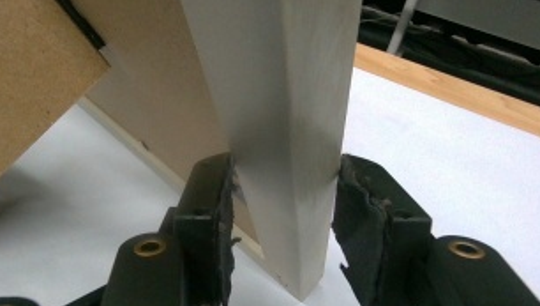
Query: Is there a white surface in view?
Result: Yes, a white surface lies beneath the gripper.
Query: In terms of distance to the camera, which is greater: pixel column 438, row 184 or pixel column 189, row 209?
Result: Pixel column 438, row 184.
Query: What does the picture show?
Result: Two black gripper fingers with worn pads are on either side of a pale grey upright piece attached to a brown panel, above a white surface with a wooden edge.
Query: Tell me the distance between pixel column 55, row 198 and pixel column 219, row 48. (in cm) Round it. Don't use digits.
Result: Twenty centimetres.
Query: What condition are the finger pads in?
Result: They look worn and torn along their inner edges.
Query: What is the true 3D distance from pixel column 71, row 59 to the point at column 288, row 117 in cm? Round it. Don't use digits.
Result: Ten centimetres.
